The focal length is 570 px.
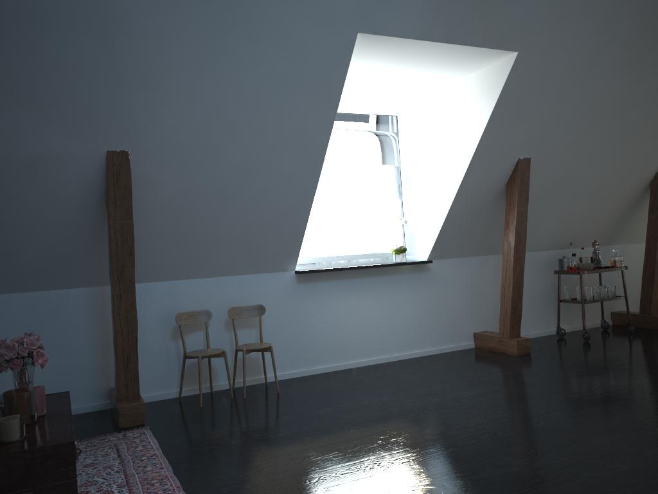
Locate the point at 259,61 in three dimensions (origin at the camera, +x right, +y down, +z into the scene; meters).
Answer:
(-0.46, -1.22, 3.74)

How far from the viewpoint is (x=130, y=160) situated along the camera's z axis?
12.6 feet

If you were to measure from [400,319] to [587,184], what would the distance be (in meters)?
2.44

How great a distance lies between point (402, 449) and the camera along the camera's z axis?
316cm

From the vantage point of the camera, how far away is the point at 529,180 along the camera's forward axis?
5379mm

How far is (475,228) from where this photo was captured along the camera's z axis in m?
5.71

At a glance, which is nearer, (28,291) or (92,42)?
(92,42)

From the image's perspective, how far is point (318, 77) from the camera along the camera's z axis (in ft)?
13.0

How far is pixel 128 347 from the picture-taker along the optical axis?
13.0 feet

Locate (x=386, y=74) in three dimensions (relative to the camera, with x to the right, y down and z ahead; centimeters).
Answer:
(49, -147, 486)

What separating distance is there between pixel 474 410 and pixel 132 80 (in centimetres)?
305

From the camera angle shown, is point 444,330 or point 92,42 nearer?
point 92,42

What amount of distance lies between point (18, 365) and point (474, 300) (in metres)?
4.52

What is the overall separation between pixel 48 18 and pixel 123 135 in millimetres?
814

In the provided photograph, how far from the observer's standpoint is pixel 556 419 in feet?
11.5

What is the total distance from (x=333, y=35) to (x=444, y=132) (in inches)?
75.6

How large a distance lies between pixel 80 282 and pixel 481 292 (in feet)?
12.8

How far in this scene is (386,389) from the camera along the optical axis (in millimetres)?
4485

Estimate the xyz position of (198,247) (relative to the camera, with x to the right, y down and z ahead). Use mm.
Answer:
(-1039, 8, 4551)

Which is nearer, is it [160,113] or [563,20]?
[160,113]

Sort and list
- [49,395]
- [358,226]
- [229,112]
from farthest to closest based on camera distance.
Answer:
[358,226] → [229,112] → [49,395]

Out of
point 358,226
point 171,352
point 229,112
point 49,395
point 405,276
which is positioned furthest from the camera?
point 358,226

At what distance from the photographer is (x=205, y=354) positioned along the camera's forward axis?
440 cm
